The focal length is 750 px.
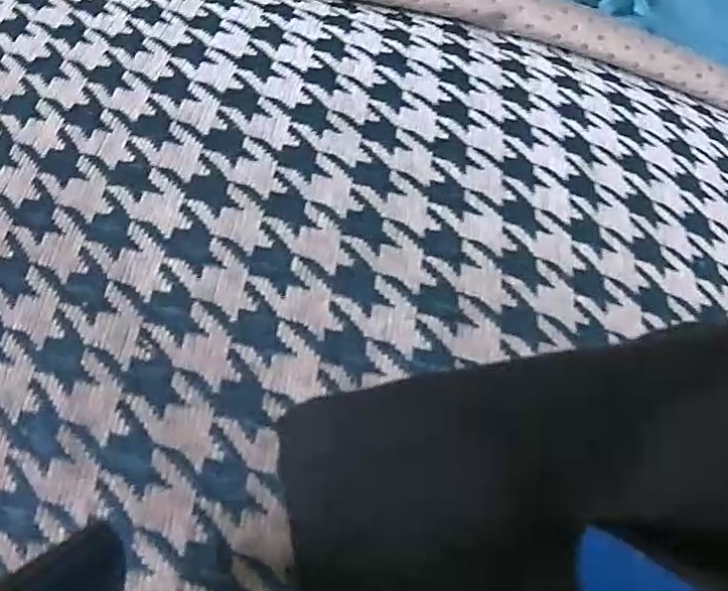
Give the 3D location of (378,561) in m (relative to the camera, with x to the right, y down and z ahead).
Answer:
(0.003, 0.056, 0.153)

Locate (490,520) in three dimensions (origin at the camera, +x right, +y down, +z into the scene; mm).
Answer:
(28, 48, 155)

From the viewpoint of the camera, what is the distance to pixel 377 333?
207mm

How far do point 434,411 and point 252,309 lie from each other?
65 millimetres

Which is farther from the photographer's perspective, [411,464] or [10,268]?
[10,268]

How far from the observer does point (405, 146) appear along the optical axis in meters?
0.253

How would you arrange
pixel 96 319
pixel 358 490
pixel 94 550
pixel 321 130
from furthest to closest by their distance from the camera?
1. pixel 321 130
2. pixel 96 319
3. pixel 358 490
4. pixel 94 550

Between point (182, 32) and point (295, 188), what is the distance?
3.59 inches

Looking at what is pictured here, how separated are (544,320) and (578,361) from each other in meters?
0.053

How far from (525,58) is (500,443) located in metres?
0.203

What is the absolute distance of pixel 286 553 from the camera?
0.169 m

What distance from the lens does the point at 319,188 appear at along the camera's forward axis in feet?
0.767

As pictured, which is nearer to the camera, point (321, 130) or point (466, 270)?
point (466, 270)

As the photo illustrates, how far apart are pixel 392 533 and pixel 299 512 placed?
0.068 feet

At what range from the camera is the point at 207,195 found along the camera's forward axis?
0.223 meters

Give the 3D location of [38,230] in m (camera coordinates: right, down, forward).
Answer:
(-0.095, -0.020, 0.206)

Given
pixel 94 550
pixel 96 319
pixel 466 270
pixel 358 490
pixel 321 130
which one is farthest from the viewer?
pixel 321 130

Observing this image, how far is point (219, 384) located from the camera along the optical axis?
0.190 meters

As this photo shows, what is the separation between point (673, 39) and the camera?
0.330m

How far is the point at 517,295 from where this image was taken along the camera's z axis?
0.740 feet

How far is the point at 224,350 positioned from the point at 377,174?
0.082m

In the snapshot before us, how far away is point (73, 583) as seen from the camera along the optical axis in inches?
4.28

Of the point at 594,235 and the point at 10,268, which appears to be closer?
the point at 10,268
